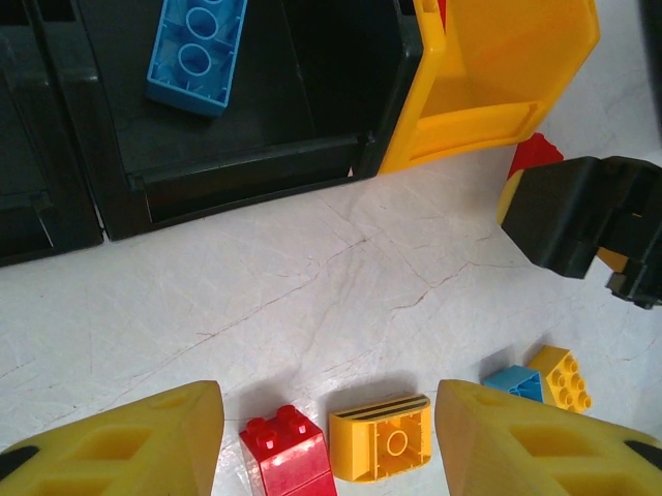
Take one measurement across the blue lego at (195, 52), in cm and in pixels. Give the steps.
Real span: about 3.2 cm
Endpoints: (154, 44), (236, 60)
Span in the image = sqrt((236 - 154)^2 + (60 - 44)^2) = 84 px
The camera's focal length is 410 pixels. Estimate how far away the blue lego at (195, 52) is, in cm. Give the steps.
Depth = focal length * real span / span in the image = 410 * 3.2 / 84 = 15.6 cm
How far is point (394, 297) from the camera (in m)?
0.24
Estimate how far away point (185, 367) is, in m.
0.18
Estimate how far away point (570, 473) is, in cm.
5.7
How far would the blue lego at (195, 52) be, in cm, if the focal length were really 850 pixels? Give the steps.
Depth = focal length * real span / span in the image = 850 * 3.2 / 84 = 32.4 cm
